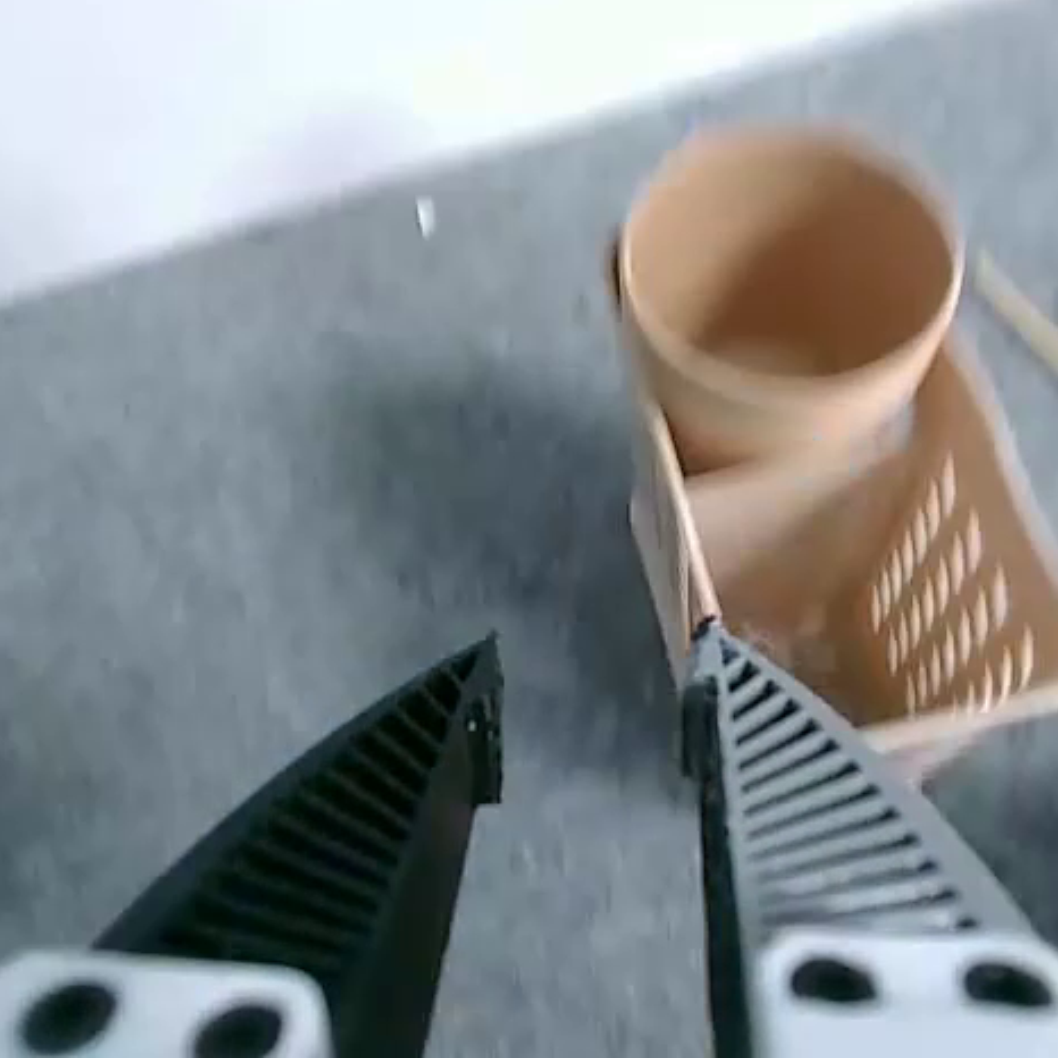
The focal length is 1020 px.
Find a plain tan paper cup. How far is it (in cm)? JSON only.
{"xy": [788, 269], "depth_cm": 29.1}
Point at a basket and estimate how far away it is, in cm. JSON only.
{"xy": [900, 575], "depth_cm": 31.4}
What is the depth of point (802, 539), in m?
0.314
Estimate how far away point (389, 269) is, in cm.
48.6
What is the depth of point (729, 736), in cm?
10.7
